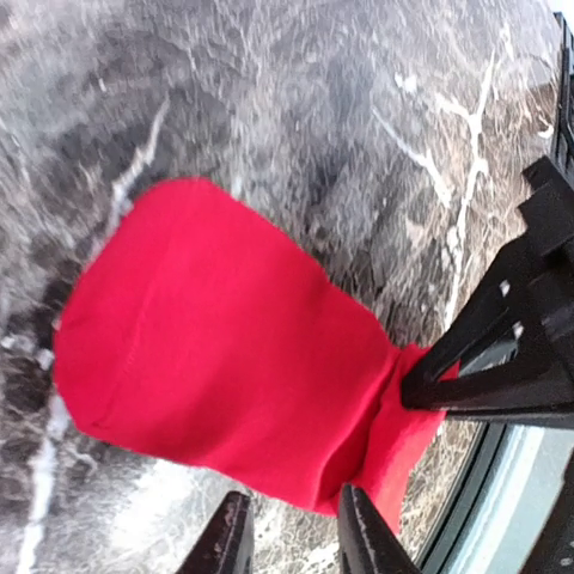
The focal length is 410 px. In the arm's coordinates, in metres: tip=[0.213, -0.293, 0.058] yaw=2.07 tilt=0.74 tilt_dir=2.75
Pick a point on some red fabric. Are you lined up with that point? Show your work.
Red fabric: pixel (213, 352)
Spot straight below the gripper: (224, 455)
Offset right in the image ≈ -0.004 m
Offset up in the image ≈ 0.035 m
Image right, in the arm's axes = (cos(yaw), sin(yaw)) = (cos(2.07), sin(2.07)) = (-0.479, 0.878)
Image up, in the arm's axes = (-sin(yaw), cos(yaw)) = (-0.878, -0.479)
Move = offset right × image right + offset up × image up = -0.004 × (-0.479, 0.878) + 0.035 × (-0.878, -0.479) = (-0.029, -0.020) m
Goal = tip + move = (0.213, -0.293) + (-0.029, -0.020) = (0.184, -0.313) m
Length of the move = √((-0.029)² + (-0.020)²) = 0.035 m
Lined up (within 0.02 m)? 0.035 ≥ 0.02, so no
